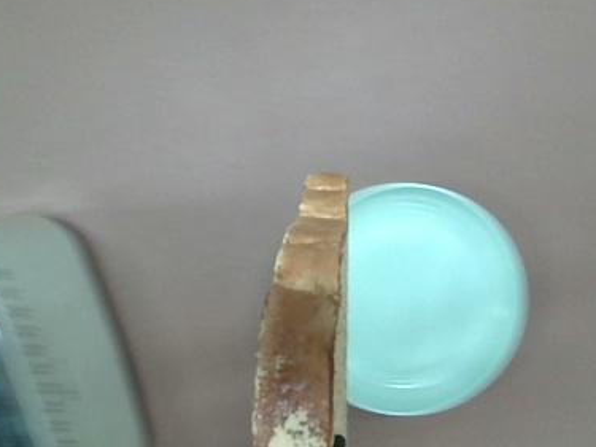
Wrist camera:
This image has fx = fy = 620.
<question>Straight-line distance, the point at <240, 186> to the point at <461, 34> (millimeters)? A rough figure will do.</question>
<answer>My estimate is 229 millimeters.</answer>
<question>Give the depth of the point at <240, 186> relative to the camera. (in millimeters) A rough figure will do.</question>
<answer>Around 538 millimeters.</answer>
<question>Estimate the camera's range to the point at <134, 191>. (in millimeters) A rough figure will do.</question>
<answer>Depth: 543 millimeters.</answer>
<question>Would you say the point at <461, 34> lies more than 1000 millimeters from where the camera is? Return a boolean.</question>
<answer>False</answer>
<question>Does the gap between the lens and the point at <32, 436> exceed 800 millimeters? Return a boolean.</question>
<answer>False</answer>
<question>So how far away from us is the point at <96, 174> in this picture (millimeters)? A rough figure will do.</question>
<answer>Close to 544 millimeters.</answer>
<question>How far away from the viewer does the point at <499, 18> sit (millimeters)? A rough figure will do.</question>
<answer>That's 516 millimeters.</answer>
